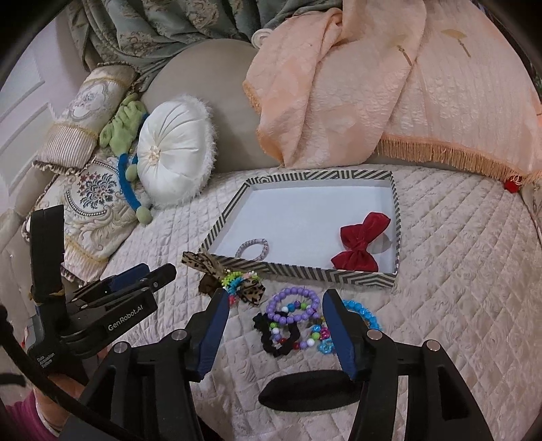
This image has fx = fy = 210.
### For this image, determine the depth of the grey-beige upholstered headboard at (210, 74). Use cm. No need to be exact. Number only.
47

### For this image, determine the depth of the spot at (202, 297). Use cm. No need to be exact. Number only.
34

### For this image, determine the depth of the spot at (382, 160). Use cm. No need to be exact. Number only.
40

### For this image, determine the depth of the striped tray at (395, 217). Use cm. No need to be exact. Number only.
28

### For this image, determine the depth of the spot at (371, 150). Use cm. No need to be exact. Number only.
39

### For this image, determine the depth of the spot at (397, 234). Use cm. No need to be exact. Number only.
26

